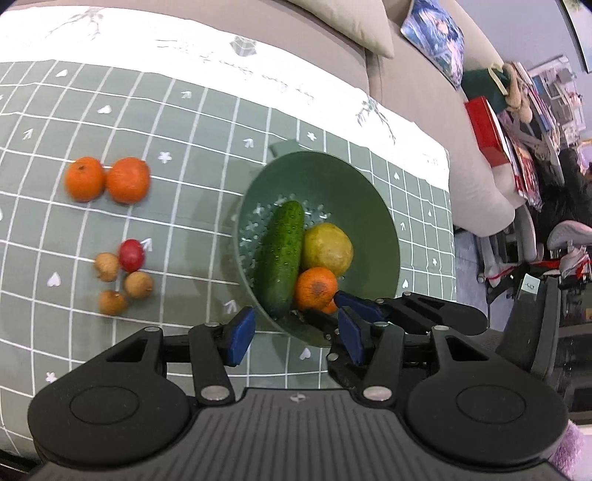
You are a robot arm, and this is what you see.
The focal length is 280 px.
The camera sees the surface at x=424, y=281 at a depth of 45cm.
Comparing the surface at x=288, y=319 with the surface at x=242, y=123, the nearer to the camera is the surface at x=288, y=319.
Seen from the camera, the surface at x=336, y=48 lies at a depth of 47cm.
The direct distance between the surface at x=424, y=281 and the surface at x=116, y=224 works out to 47cm.
